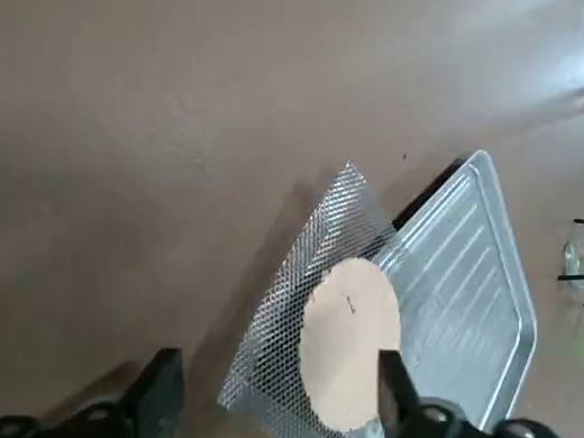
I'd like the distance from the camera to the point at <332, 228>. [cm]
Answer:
~23cm
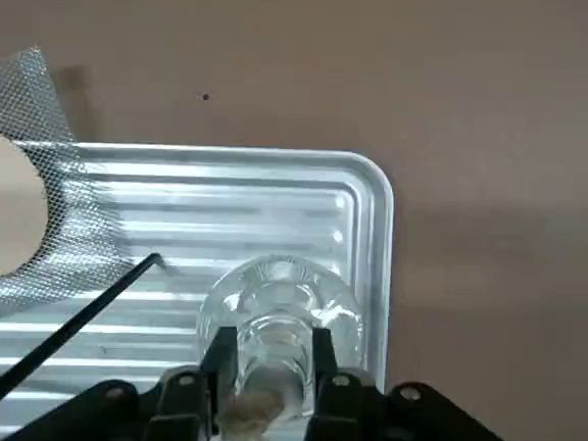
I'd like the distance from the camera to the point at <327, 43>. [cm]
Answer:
~22cm
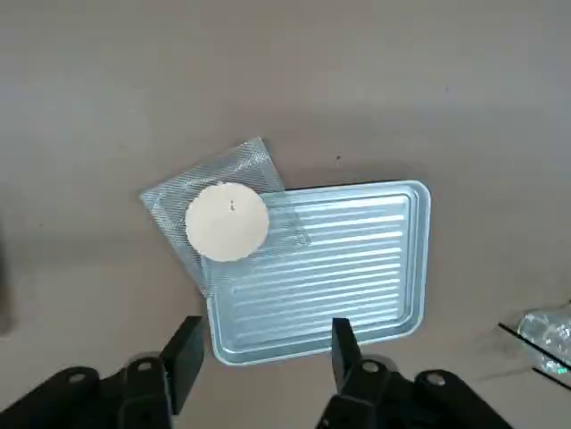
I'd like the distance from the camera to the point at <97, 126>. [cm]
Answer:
~32cm
